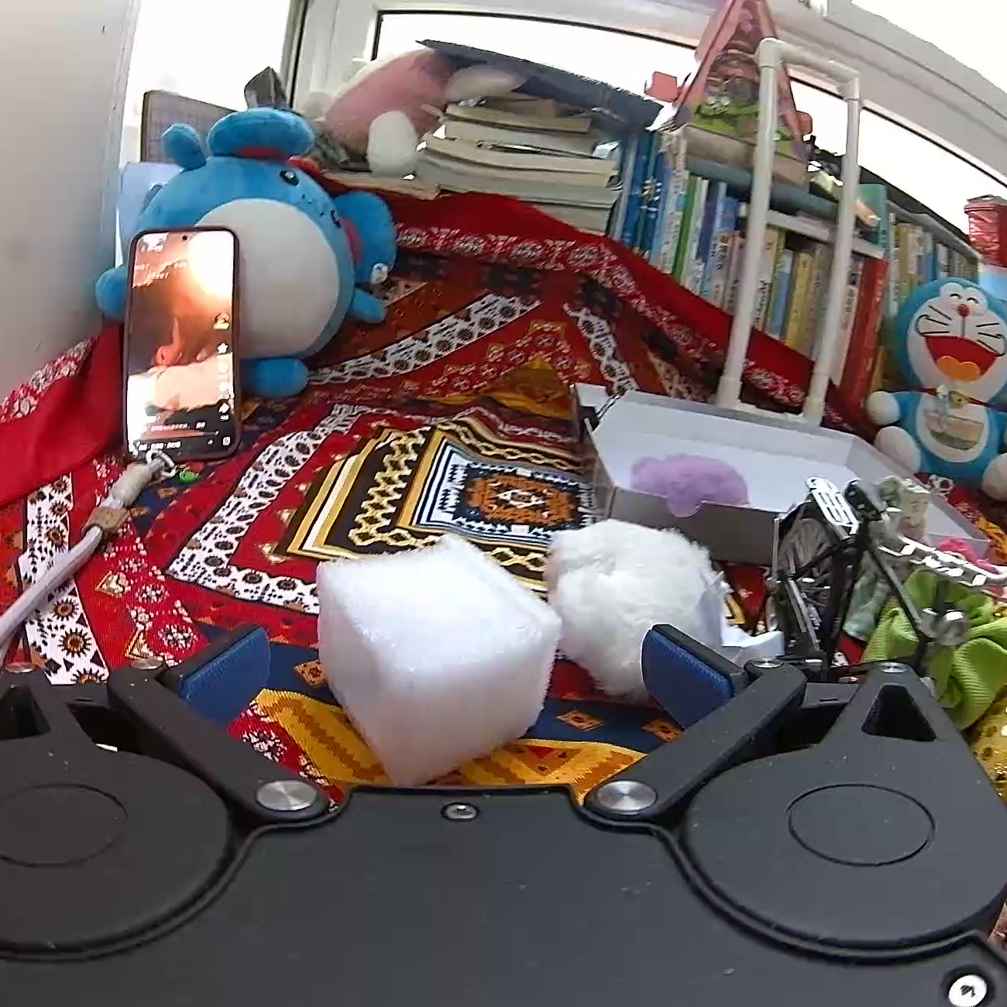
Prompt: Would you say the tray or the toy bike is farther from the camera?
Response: tray

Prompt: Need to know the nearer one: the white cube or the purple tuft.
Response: white cube

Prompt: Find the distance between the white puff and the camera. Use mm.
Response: 200

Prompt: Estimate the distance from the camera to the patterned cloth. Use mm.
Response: 342

